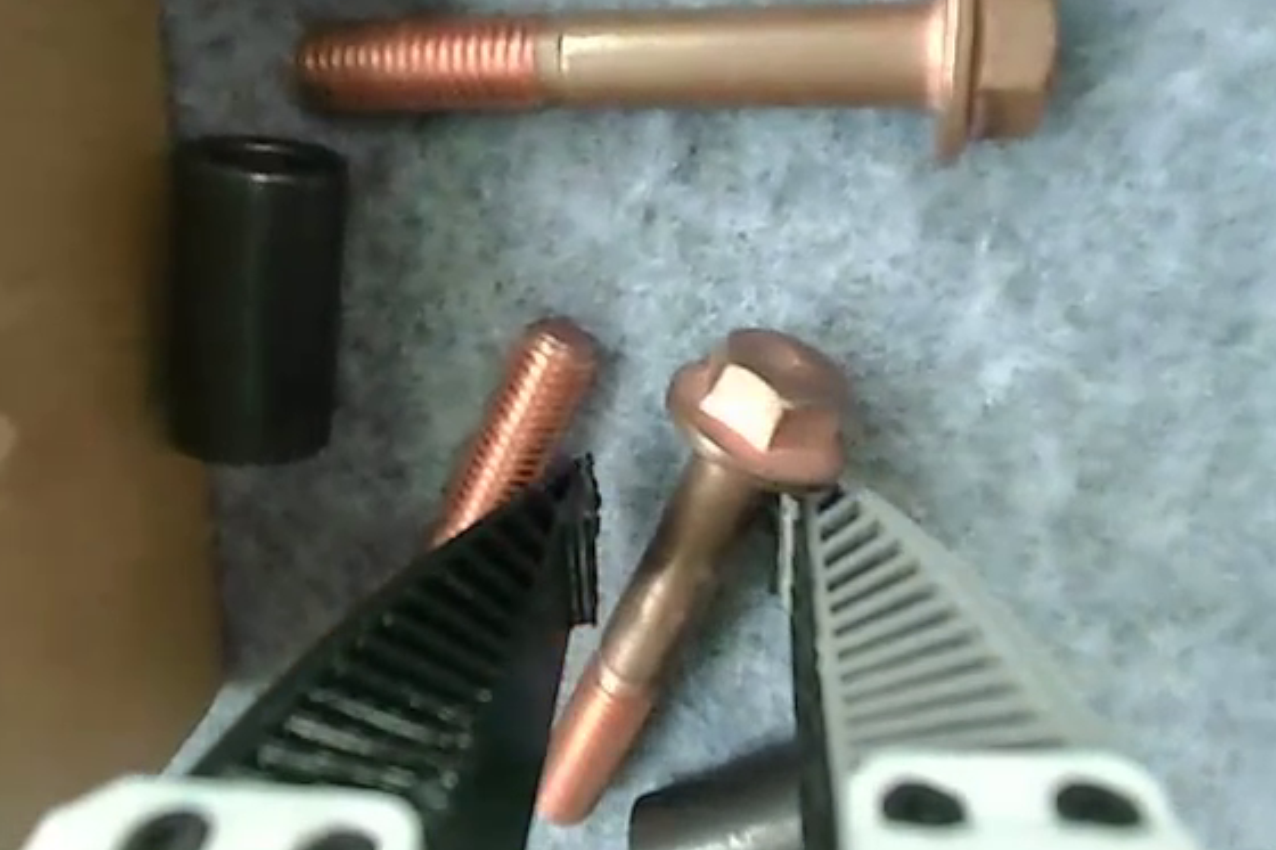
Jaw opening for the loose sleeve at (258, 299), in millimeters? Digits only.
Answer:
19
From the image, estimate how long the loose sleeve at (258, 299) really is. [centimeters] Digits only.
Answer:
3.7
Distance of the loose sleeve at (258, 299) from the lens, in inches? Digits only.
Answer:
4.4
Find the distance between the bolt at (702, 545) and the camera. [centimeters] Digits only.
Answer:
12.0
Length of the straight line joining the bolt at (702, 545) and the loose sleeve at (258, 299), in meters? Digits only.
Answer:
0.057
